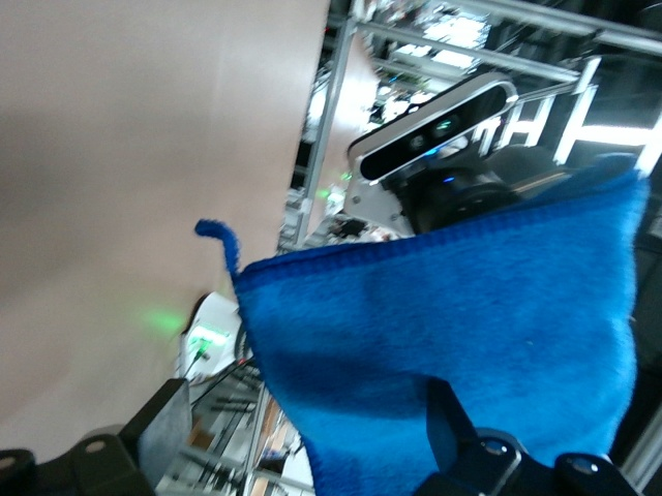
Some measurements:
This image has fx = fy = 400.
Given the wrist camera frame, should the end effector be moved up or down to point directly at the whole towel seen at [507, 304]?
up
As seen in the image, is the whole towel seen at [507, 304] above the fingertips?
yes
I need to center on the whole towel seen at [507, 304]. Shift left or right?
right
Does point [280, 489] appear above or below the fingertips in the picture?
below
